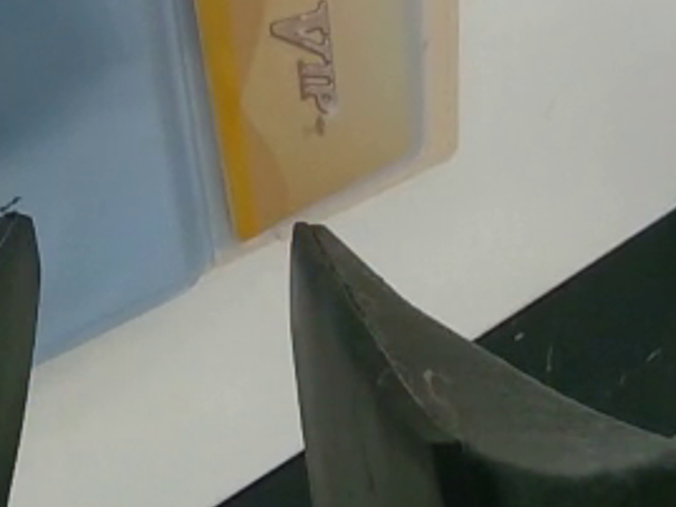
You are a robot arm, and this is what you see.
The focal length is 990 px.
**Question:** What's the 3D distance pixel (x=198, y=122) to pixel (x=18, y=341) (inches)?
**Answer:** 3.4

**Question:** What's the 3D distance pixel (x=114, y=36) to pixel (x=203, y=210) (inches)?
**Answer:** 2.0

**Question:** What's the 3D distance pixel (x=283, y=356) to pixel (x=422, y=29) (inches)?
**Answer:** 3.7

**Question:** Determine whether pixel (x=6, y=306) is positioned at a distance of less than 7 inches from the camera. Reply YES or NO.
**Answer:** YES

